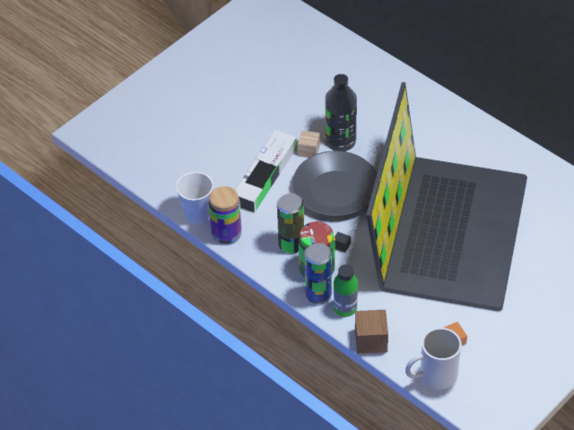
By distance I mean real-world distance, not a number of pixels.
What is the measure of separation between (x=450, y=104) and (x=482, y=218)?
33.7cm

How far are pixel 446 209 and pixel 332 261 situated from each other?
0.288 metres

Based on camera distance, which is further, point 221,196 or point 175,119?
point 175,119

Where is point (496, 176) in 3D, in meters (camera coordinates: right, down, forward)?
(0.437, -0.081, 3.412)

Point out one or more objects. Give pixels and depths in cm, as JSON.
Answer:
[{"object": "block", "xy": [342, 241], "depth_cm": 328.6}, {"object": "cup", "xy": [195, 196], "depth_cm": 337.4}]

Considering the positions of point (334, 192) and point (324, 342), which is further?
point (324, 342)

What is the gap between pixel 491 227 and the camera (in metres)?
3.324

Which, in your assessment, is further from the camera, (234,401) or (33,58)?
(33,58)

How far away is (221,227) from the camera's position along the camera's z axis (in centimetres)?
327.8

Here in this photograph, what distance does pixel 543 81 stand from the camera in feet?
10.979

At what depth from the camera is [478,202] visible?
336.6 centimetres

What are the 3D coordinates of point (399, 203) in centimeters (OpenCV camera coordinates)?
(22.8, -2.3, 332.1)

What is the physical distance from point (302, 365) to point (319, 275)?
2.950ft

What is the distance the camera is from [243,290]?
163.82 inches

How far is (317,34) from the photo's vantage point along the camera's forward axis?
146.20 inches

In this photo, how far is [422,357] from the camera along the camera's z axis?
119.49 inches

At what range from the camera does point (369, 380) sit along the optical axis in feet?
13.047

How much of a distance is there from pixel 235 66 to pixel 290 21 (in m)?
0.188
